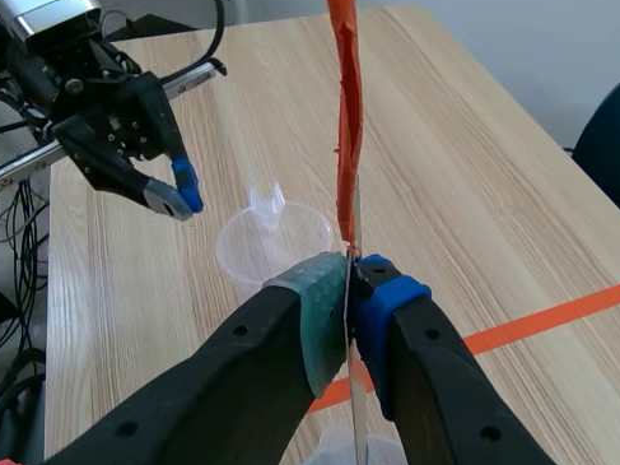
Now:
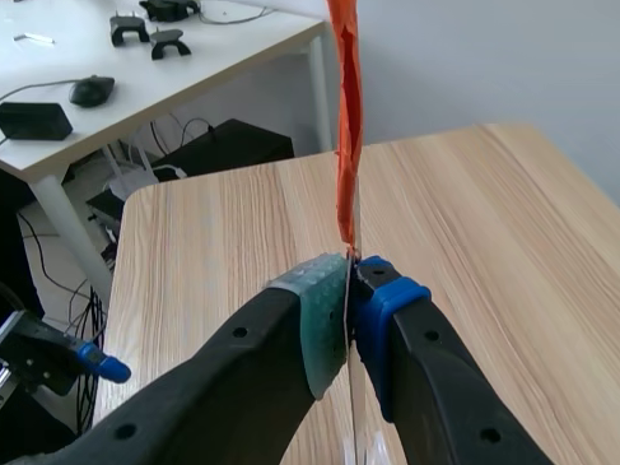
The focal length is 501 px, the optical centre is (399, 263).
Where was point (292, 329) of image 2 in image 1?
on the gripper
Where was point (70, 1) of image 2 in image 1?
out of view
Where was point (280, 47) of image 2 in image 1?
out of view
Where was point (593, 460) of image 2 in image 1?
[440, 227]
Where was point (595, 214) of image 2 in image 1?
[467, 75]
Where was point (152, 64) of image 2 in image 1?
out of view
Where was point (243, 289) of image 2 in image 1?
hidden
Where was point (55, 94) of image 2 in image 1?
out of view
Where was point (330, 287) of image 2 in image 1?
on the gripper
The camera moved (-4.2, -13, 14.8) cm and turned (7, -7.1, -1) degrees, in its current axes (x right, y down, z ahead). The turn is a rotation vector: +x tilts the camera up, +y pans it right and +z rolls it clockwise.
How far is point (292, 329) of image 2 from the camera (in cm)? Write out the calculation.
Match in image 1: it moves with the camera, so can't triangulate
Estimated depth: about 9.6 cm
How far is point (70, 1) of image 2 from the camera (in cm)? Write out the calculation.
Match in image 1: out of view, so can't triangulate
Estimated depth: about 129.9 cm
